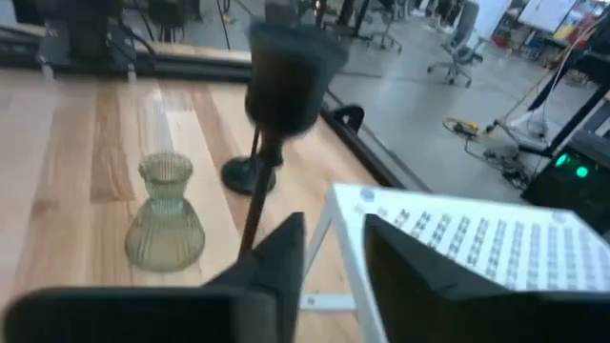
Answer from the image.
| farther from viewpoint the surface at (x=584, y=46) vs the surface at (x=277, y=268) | the surface at (x=584, y=46) |
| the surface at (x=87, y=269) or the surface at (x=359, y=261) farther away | the surface at (x=87, y=269) |
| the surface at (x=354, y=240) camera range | 16.7 centimetres |
